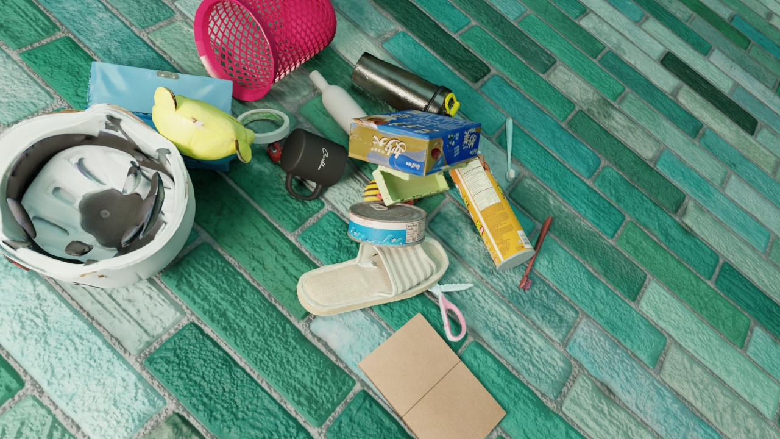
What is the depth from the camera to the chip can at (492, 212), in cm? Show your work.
Opposite edges: (466, 164), (519, 264)
Physical span parallel to the image plane ≈ 21.3 cm
Apparent span = √((519 − 466)² + (264 − 164)²) = 113 px
Focal length ≈ 560 px
Depth = focal length × physical span ÷ apparent span = 560 × 21.3 ÷ 113 = 105.6 cm
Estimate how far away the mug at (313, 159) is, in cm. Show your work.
Opposite edges: (321, 136), (296, 198)
Physical span parallel to the image plane ≈ 11.4 cm
Apparent span = √((321 − 296)² + (198 − 136)²) = 67 px
Depth = focal length × physical span ÷ apparent span = 560 × 11.4 ÷ 67 = 95.3 cm
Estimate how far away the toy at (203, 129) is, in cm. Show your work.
Opposite edges: (151, 113), (251, 151)
Physical span parallel to the image plane ≈ 15.7 cm
Apparent span = √((251 − 151)² + (151 − 113)²) = 107 px
Depth = focal length × physical span ÷ apparent span = 560 × 15.7 ÷ 107 = 82.2 cm
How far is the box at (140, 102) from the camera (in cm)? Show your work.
Opposite edges: (87, 92), (231, 112)
Physical span parallel to the image plane ≈ 24.4 cm
Apparent span = √((231 − 87)² + (112 − 92)²) = 145 px
Depth = focal length × physical span ÷ apparent span = 560 × 24.4 ÷ 145 = 94.2 cm
